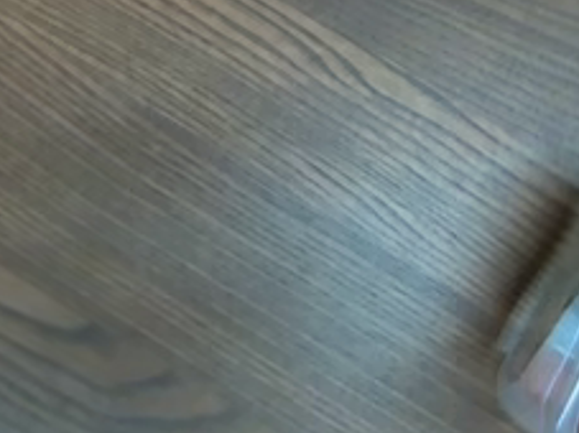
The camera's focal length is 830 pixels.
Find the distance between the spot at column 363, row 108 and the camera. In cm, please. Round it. 36 centimetres
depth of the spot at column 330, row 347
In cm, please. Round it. 36 centimetres
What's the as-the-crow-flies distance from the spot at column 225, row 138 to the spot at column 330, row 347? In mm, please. 100 millimetres
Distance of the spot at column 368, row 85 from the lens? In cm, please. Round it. 36 centimetres
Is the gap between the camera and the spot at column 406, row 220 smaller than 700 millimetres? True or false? True
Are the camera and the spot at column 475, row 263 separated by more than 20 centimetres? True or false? True
